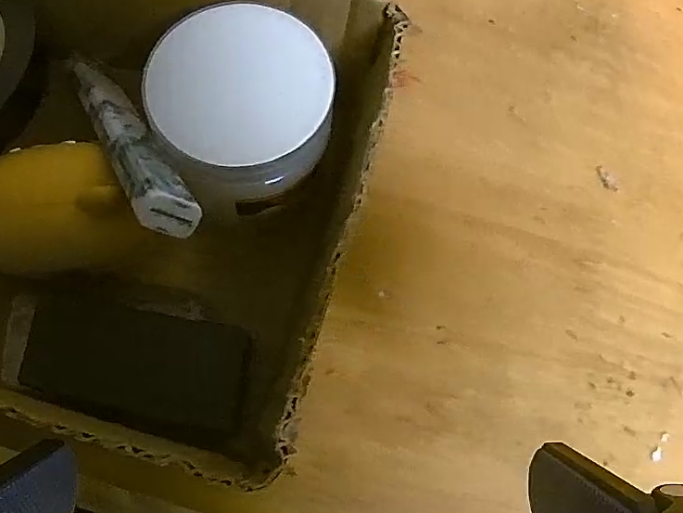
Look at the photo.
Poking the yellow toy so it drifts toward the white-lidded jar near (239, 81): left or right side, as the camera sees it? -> left
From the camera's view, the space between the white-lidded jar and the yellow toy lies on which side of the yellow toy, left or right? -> right
